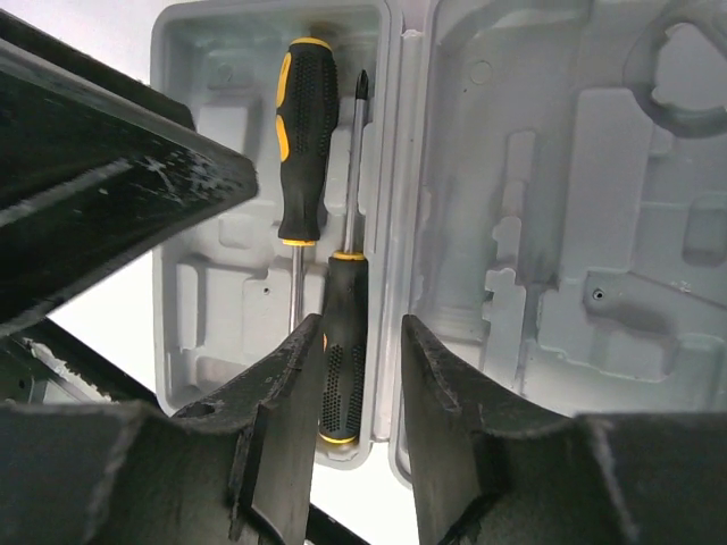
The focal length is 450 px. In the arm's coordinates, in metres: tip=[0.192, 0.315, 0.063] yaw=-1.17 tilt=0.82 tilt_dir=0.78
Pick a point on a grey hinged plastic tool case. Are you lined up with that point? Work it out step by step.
Grey hinged plastic tool case: pixel (543, 193)
Going straight down, the gripper lands at: (391, 303)
Error right in the picture: about 0.055 m
Error up in the picture: about 0.044 m
Picture right, in the arm's axes = (cos(yaw), sin(yaw)) = (cos(-1.17), sin(-1.17)) = (0.390, -0.921)
Picture up, in the arm's axes = (-sin(yaw), cos(yaw)) = (0.921, 0.390)
Move = error right * picture right + error up * picture up = 0.055 * (0.390, -0.921) + 0.044 * (0.921, 0.390) = (0.062, -0.033) m
Goal = tip + move = (0.192, 0.315) + (0.062, -0.033) = (0.254, 0.282) m
Distance to move = sqrt(0.062^2 + (-0.033)^2) = 0.070 m
Lined up (within 0.02 m)? 0.070 >= 0.02, so no
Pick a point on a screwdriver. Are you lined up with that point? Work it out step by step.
Screwdriver: pixel (307, 101)
Going straight down, the gripper lands at: (391, 303)
Error right in the picture: about -0.036 m
Error up in the picture: about 0.081 m
Picture right, in the arm's axes = (cos(yaw), sin(yaw)) = (cos(-1.17), sin(-1.17)) = (0.390, -0.921)
Picture up, in the arm's axes = (-sin(yaw), cos(yaw)) = (0.921, 0.390)
Move = error right * picture right + error up * picture up = -0.036 * (0.390, -0.921) + 0.081 * (0.921, 0.390) = (0.061, 0.065) m
Goal = tip + move = (0.192, 0.315) + (0.061, 0.065) = (0.253, 0.380) m
Distance to move = sqrt(0.061^2 + 0.065^2) = 0.089 m
Lined up (within 0.02 m)? 0.089 >= 0.02, so no
